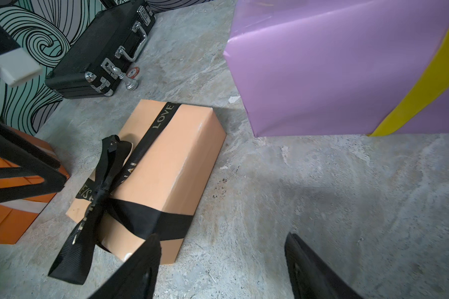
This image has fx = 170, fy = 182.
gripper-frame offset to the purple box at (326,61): Right: 7.8 cm, then up: 8.6 cm, then forward: 7.4 cm
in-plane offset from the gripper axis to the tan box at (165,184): Left: 5.7 cm, then down: 2.2 cm
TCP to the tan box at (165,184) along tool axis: 7.7 cm
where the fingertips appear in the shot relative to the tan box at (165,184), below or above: Below
